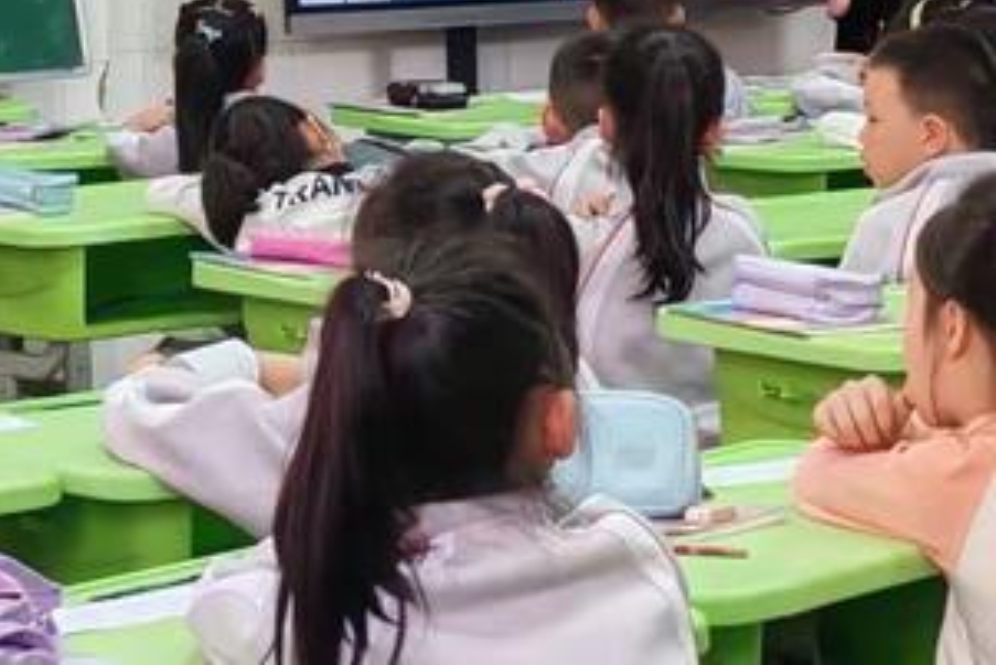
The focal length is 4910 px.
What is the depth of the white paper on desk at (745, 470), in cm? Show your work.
Edges: (702, 481), (797, 466)
Actual size ≈ 9.8 cm
Apparent size = √((797 - 702)² + (481 - 466)²) = 96 px
Distance from the camera = focal length × actual size / apparent size = 4910 × 9.8 / 96 = 501.2 cm
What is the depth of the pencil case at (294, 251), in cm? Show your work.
Edges: (238, 246), (350, 257)
Actual size ≈ 15.9 cm
Apparent size = √((350 - 238)² + (257 - 246)²) = 113 px
Distance from the camera = focal length × actual size / apparent size = 4910 × 15.9 / 113 = 690.9 cm
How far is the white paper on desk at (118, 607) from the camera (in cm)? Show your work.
Edges: (58, 620), (189, 602)
Actual size ≈ 11.2 cm
Apparent size = √((189 - 58)² + (620 - 602)²) = 132 px
Distance from the camera = focal length × actual size / apparent size = 4910 × 11.2 / 132 = 416.6 cm
